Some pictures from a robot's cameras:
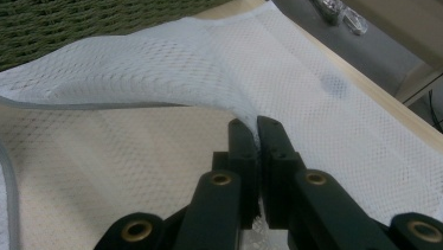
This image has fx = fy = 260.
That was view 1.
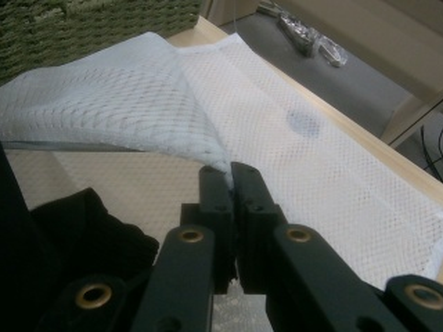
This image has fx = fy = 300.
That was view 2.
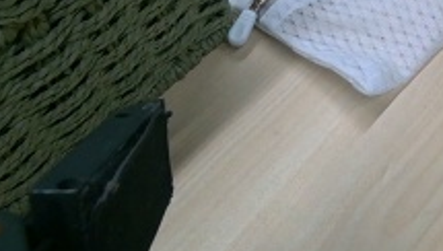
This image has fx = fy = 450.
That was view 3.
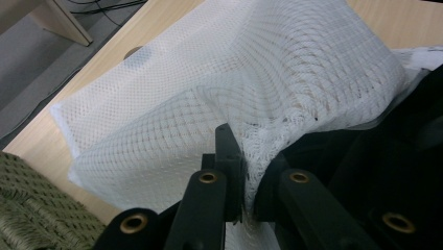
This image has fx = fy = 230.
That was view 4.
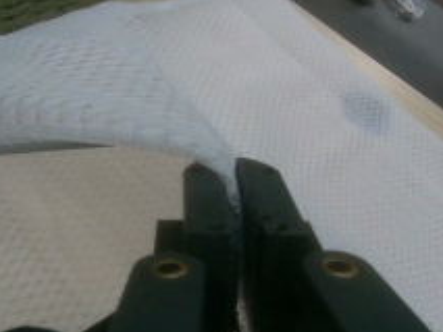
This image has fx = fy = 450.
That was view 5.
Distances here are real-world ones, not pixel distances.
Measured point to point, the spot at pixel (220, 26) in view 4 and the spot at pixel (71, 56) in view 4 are 156.7 centimeters apart.
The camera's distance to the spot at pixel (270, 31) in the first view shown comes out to 41.3 centimeters.
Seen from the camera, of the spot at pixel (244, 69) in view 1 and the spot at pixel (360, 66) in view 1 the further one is the spot at pixel (360, 66) in view 1.
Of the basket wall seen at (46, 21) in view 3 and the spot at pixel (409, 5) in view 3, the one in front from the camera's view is the basket wall seen at (46, 21) in view 3.
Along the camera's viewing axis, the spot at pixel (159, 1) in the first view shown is 31.5 centimeters out.
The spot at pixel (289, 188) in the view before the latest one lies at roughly 6.4 centimeters from the camera.
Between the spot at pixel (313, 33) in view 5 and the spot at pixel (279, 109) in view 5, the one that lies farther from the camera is the spot at pixel (313, 33) in view 5.
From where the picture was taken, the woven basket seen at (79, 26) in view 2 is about 28.8 centimeters away.
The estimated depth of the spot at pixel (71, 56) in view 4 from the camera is 153.0 centimeters.
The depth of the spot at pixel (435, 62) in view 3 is 20.6 centimeters.
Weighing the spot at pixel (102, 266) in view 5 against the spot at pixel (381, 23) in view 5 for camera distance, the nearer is the spot at pixel (102, 266) in view 5.
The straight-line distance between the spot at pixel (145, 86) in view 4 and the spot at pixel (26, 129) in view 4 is 19.5 centimeters.
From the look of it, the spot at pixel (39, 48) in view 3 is 15.8 centimeters from the camera.
